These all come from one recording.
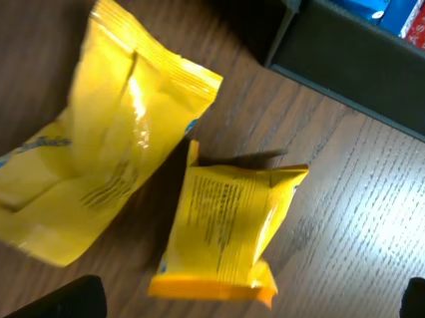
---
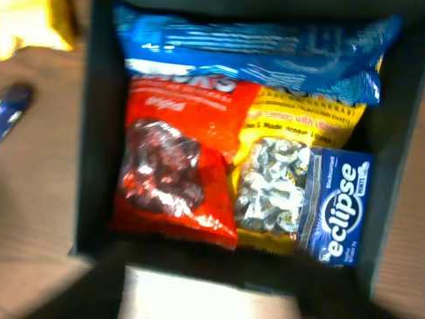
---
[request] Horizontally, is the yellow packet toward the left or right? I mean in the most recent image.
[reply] left
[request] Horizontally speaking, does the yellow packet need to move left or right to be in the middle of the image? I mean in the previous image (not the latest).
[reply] right
